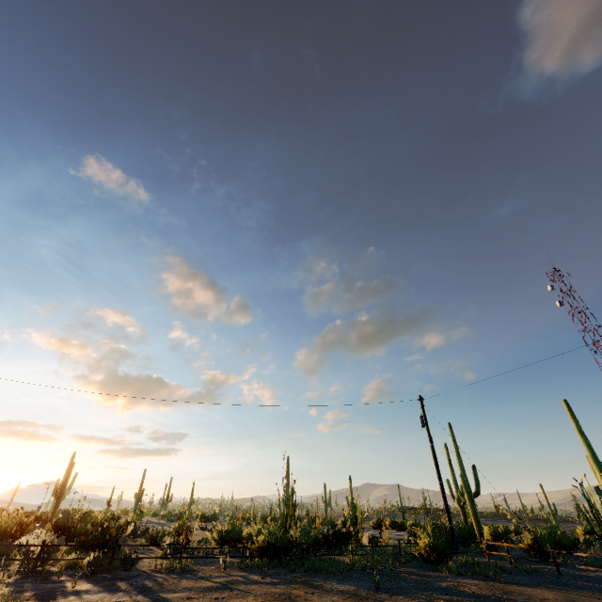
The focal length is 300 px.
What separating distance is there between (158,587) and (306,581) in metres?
4.95

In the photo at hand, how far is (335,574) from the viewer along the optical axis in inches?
474

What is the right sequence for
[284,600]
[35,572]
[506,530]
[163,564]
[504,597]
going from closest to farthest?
[284,600] < [504,597] < [35,572] < [163,564] < [506,530]

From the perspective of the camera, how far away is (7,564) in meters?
12.5

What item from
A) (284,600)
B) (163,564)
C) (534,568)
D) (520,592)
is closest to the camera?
(284,600)

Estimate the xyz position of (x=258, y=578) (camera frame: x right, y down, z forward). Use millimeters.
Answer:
(-1604, 10382, 11281)

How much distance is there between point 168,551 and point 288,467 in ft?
137

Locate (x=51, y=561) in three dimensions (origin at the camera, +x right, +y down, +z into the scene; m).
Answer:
(-10.49, 10.93, 12.65)

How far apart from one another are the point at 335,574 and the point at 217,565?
18.0 feet

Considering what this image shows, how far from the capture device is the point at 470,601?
8.60 metres

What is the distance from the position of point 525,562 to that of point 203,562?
17.2m

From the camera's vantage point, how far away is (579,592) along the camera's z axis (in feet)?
33.5

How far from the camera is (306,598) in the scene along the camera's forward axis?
873cm

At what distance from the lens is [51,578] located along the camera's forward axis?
1090cm

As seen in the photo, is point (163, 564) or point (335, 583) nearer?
point (335, 583)

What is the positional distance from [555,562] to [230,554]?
52.6ft

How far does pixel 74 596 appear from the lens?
8.41 m

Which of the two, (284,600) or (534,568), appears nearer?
(284,600)

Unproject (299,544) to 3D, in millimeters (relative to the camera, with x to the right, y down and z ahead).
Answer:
(-68, 11663, 14438)

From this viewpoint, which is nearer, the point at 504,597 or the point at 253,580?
the point at 504,597

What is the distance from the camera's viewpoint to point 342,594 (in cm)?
920

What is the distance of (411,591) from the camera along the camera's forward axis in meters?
9.68

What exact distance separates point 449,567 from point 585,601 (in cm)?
513
